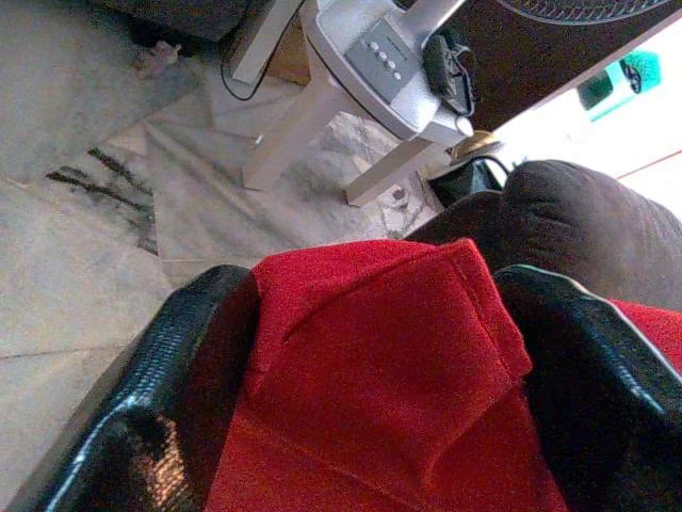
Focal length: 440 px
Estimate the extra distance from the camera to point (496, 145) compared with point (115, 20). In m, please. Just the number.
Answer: 0.365
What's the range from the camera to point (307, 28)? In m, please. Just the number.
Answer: 0.643
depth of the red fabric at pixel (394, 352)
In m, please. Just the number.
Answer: 0.080
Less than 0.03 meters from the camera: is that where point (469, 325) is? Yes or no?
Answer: No
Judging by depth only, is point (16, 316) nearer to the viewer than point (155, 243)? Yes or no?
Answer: Yes
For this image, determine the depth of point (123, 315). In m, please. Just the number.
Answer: 0.704
